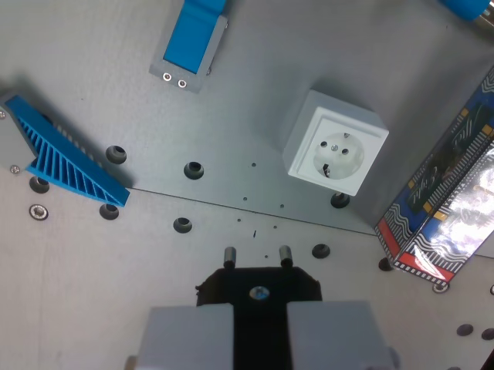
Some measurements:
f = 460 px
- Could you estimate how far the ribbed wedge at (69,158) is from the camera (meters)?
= 0.376
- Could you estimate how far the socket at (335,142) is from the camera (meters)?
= 0.371
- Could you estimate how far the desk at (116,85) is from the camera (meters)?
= 0.378
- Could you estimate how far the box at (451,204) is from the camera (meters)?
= 0.373
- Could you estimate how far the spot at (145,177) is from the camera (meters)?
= 0.417
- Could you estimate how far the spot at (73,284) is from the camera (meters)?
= 0.468
